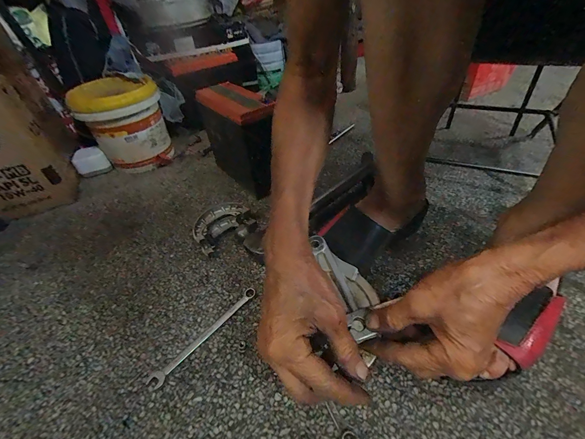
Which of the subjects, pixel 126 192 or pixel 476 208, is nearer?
pixel 476 208

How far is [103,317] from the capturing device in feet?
1.256

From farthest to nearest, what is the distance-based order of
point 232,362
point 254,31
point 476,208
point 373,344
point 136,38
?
point 254,31, point 136,38, point 476,208, point 232,362, point 373,344

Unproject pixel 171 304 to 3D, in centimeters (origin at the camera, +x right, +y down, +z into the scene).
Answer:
(-17.0, 12.0, 38.9)

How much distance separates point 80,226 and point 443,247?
644 mm

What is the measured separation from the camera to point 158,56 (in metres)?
0.747

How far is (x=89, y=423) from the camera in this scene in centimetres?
29.1

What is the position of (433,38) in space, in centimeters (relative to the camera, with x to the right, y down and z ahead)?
(11.4, -14.6, 22.3)

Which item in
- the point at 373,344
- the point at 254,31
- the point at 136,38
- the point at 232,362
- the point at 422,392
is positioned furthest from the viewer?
the point at 254,31

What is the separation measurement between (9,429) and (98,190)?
0.458 meters

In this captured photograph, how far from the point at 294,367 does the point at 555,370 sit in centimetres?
29.0

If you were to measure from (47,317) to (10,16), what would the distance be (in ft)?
2.136

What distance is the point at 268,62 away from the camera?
0.941 m

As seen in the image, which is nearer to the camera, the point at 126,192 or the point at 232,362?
the point at 232,362

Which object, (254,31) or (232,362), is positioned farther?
(254,31)

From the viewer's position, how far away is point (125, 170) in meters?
0.665

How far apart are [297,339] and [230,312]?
19.5 centimetres

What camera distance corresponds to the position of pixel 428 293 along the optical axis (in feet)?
0.689

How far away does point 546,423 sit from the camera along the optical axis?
0.832 feet

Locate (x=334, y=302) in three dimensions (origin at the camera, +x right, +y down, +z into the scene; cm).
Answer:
(3.2, 6.4, 21.2)

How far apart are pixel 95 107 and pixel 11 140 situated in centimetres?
17.2

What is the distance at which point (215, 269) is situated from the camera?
1.400 feet

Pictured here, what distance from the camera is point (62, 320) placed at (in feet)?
1.267
